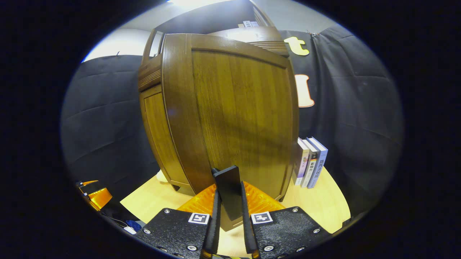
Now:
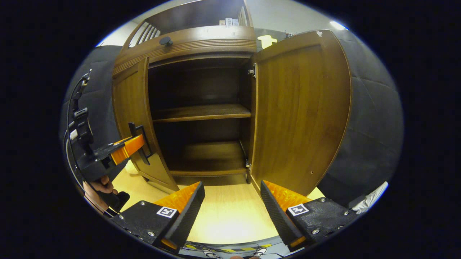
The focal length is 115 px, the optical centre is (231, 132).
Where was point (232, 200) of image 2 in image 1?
hidden
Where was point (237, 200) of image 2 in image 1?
hidden
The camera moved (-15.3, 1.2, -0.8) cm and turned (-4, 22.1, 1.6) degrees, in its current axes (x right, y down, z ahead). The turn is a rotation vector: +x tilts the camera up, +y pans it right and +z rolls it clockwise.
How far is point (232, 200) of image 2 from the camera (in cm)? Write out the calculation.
In image 1: hidden, so can't triangulate
Depth by eye ≈ 40.1 cm
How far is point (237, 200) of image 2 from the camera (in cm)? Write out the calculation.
In image 1: hidden, so can't triangulate
Depth by eye ≈ 40.2 cm
